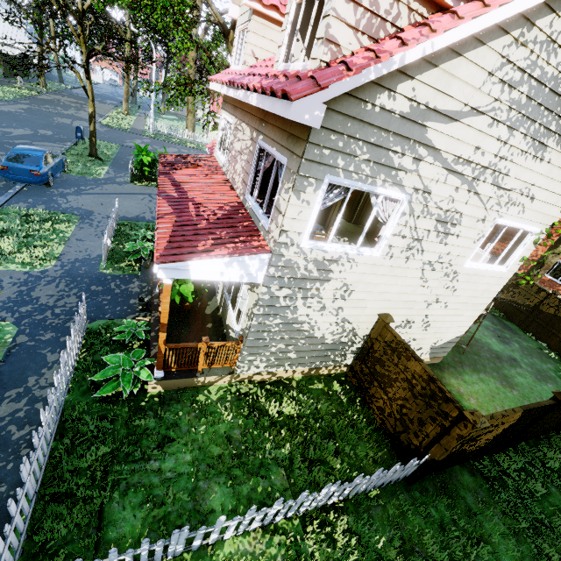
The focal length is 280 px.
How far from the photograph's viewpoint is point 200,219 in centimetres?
620

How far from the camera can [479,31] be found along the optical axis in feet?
13.8

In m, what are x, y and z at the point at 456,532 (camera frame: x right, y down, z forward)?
(3.54, 5.07, 5.64)

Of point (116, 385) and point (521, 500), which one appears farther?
point (521, 500)

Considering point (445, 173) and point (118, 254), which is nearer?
point (445, 173)

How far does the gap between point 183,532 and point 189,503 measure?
1.21 meters

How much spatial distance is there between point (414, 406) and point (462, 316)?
4262mm

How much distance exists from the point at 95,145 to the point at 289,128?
2003cm

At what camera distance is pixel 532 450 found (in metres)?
8.28

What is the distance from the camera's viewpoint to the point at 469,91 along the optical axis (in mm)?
4711

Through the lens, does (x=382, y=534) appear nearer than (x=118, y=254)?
Yes

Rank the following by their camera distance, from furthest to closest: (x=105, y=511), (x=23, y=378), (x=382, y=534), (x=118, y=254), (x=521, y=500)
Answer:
(x=118, y=254), (x=521, y=500), (x=23, y=378), (x=382, y=534), (x=105, y=511)

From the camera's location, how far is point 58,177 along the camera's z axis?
15125mm

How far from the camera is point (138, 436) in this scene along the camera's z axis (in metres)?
5.63

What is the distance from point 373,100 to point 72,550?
319 inches

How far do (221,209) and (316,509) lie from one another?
669 centimetres

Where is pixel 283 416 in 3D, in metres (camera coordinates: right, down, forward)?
(0.07, 3.30, 6.79)

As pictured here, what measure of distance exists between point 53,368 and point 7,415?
1165mm

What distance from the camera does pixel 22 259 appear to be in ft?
29.6

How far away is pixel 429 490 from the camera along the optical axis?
6.39 metres

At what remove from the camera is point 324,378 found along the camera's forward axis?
8312mm

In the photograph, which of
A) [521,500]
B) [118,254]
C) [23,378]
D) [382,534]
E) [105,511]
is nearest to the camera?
[105,511]

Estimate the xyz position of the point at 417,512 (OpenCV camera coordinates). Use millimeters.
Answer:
(2894, 4892, 5918)
